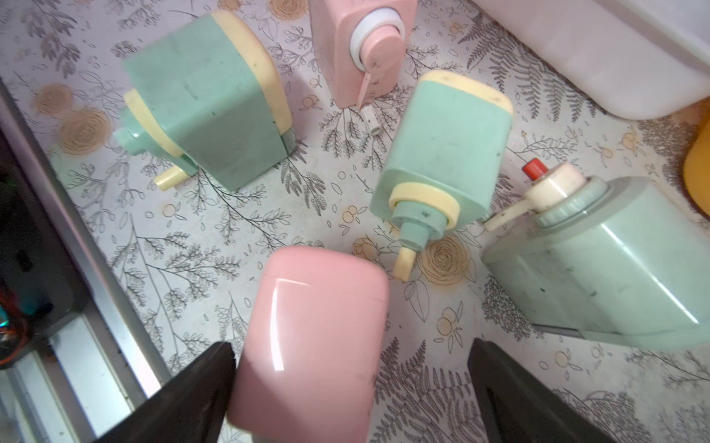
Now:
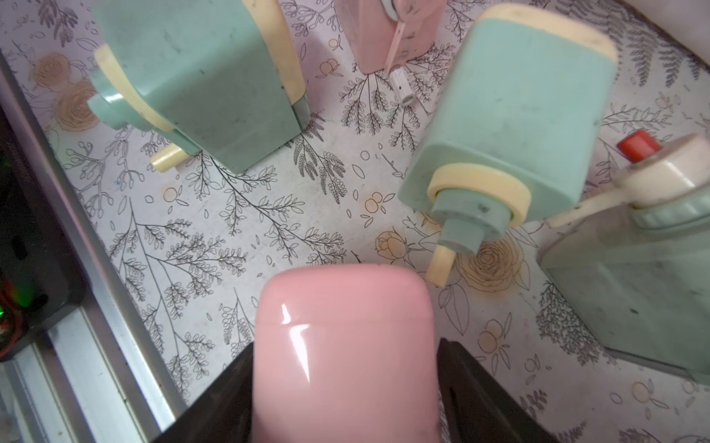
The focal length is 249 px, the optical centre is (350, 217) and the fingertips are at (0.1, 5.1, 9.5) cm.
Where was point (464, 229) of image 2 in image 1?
[414, 230]
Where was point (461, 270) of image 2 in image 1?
[422, 268]
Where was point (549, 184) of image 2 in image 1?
[468, 196]
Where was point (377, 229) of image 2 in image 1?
[353, 236]
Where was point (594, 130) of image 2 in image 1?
[498, 158]
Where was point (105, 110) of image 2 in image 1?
[128, 141]
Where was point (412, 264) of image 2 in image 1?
[382, 264]
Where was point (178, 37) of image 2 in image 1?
[196, 88]
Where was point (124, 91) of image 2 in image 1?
[148, 127]
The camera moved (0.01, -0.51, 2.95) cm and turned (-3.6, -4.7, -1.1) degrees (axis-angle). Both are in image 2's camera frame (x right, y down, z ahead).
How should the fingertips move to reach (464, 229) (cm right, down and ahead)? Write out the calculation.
In image 1: (414, 230)
Lens distortion: small
With the camera's turn undone = (414, 230) rotated by (3.6, 4.7, 1.1) degrees = (436, 216)
Disparity in x = 436 - 464 = -28 px
Pixels from centre = 436 - 350 = 86 px
Depth = (focal length × move right - pixels from centre × move ahead) / disparity = (249 × 0.01 - 86 × 2.95) / (-28) = (2.49 - 253.7) / (-28) = -251.21 / (-28) = 9.0 cm
Right of the camera = (x - centre x) × depth / focal length = (464 - 350) × 9.0 / 249 = 4.1 cm
Down from the camera = (y - centre y) × depth / focal length = (229 - 217) × 9.0 / 249 = 0.4 cm
Offset = (right, down, depth) - fingertips = (4.1, 0.4, 9.0) - (0.1, 5.1, 9.5) = (4.0, -4.7, -0.5) cm
Would closing now pinch that exact spot? no
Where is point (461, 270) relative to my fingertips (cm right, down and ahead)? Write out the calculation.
In image 1: (422, 268)
Lens distortion: small
With the camera's turn undone = (422, 268) rotated by (3.6, 4.7, 1.1) degrees = (443, 255)
Disparity in x = 443 - 461 = -18 px
Pixels from centre = 443 - 350 = 93 px
Depth = (focal length × move right - pixels from centre × move ahead) / disparity = (249 × 0.01 - 93 × 2.95) / (-18) = (2.49 - 274.35) / (-18) = -271.86 / (-18) = 15.1 cm
Right of the camera ≈ 6.7 cm
Down from the camera ≈ 3.0 cm
Offset = (right, down, depth) - fingertips = (6.7, 3.0, 15.1) - (0.1, 5.1, 9.5) = (6.6, -2.1, 5.6) cm
Would closing now pinch that exact spot? no
